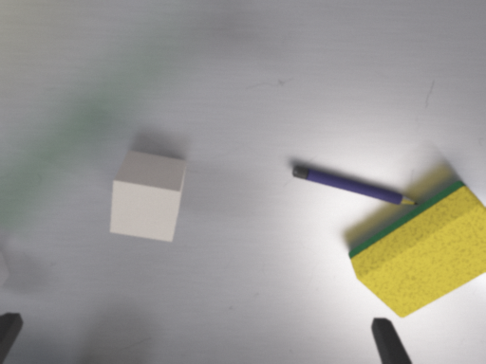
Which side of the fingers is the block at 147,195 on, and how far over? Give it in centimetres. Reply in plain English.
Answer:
In the left-right direction, the block at 147,195 is displaced from the claw by 3.8 centimeters to the left.
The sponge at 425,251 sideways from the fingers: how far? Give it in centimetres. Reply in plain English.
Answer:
Relative to the jaws, the side-to-side position of the sponge at 425,251 is 12.8 centimeters to the right.
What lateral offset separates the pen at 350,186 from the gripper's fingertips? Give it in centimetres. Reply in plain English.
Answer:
The lateral offset of the pen at 350,186 from the gripper fingertips is 8.0 centimeters to the right.
